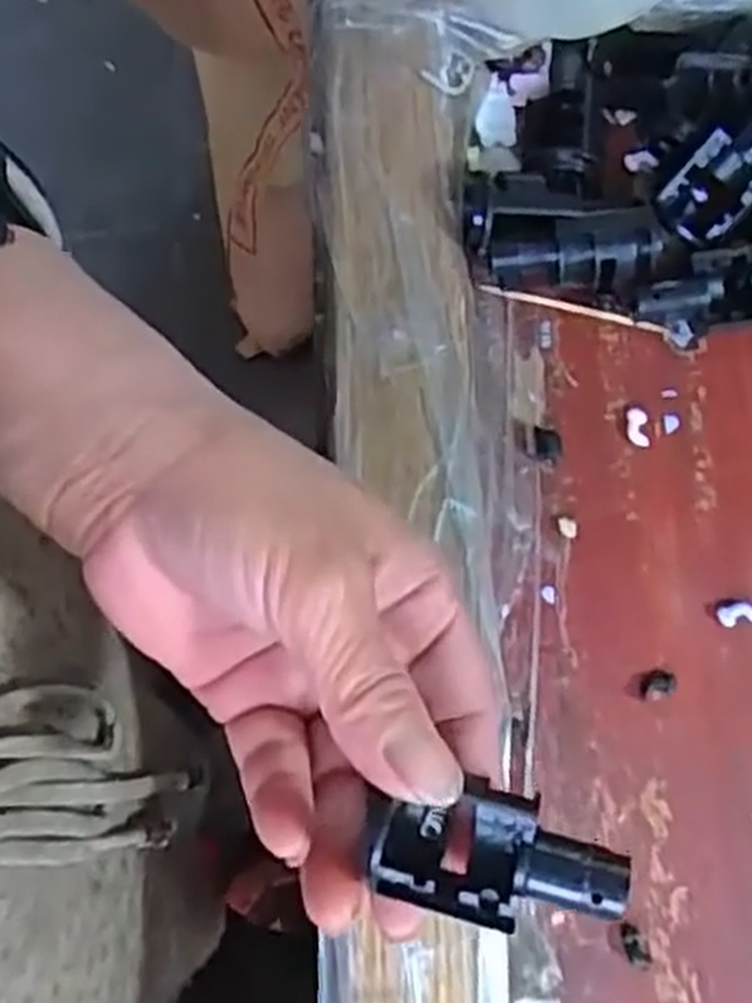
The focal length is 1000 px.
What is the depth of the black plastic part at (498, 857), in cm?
20.8
